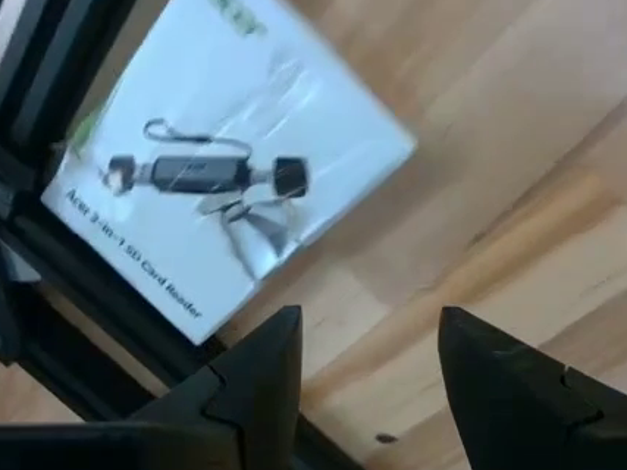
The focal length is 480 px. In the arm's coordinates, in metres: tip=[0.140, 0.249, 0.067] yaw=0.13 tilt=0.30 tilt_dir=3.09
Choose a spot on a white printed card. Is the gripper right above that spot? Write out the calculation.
White printed card: at (222, 150)
Where the gripper would land: (409, 250)
Error right in the picture ≈ -0.058 m
Error up in the picture ≈ 0.035 m
Picture right, in the arm's axes = (cos(yaw), sin(yaw)) = (cos(0.13), sin(0.13)) = (0.992, 0.130)
Picture up, in the arm's axes = (-sin(yaw), cos(yaw)) = (-0.130, 0.992)
Move = error right × picture right + error up × picture up = -0.058 × (0.992, 0.130) + 0.035 × (-0.130, 0.992) = (-0.062, 0.027) m
Target = tip + move = (0.140, 0.249) + (-0.062, 0.027) = (0.078, 0.276) m
Distance to move = √((-0.062)² + 0.027²) = 0.068 m
Lined up (within 0.02 m)? 0.068 ≥ 0.02, so no
